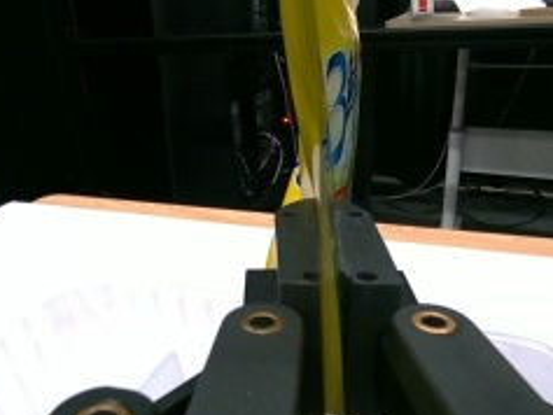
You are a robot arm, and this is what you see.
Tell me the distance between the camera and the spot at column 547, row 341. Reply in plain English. Roughly 12.2 inches from the viewpoint.
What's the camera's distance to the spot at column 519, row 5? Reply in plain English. It's 45.3 inches away.
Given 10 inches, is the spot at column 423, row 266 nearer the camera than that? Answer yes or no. No
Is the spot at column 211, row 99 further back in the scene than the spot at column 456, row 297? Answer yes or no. Yes
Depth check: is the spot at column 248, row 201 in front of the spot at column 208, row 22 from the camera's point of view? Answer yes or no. No
